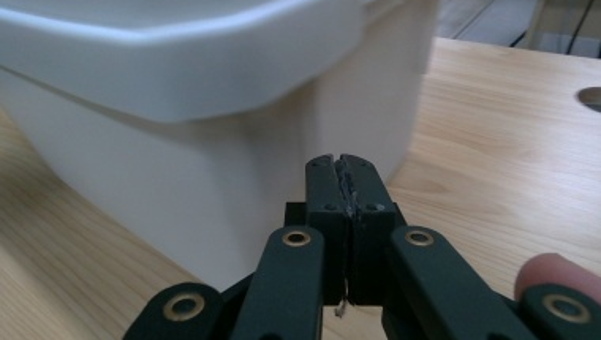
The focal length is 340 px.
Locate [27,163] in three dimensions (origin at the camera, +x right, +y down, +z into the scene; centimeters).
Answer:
(-21.9, -0.5, 27.9)

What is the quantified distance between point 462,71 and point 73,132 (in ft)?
1.048

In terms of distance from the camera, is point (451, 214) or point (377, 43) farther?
point (451, 214)

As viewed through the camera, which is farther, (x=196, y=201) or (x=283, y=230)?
(x=196, y=201)

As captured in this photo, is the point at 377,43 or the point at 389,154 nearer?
the point at 377,43

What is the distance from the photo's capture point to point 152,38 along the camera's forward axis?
76 mm

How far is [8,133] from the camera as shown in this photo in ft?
1.050

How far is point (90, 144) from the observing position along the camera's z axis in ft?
0.514

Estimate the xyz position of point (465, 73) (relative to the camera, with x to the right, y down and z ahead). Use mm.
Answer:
(158, -92, 322)

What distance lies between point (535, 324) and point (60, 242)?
0.784 feet

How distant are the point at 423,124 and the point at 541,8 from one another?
3.979ft

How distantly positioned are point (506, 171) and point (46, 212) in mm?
303

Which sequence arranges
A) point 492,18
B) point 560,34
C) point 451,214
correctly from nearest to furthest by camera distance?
1. point 451,214
2. point 560,34
3. point 492,18

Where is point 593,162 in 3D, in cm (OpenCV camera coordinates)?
(19.0, -0.5, 21.5)

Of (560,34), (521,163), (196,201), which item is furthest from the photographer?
(560,34)

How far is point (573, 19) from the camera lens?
1.059 m

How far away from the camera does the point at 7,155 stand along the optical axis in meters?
0.292

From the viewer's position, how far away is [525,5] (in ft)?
7.368

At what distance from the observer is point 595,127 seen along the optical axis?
0.242m

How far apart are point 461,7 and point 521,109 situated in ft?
8.330

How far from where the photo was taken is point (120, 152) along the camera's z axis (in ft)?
0.431

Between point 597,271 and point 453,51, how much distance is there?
0.888 feet

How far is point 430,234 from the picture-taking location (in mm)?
74
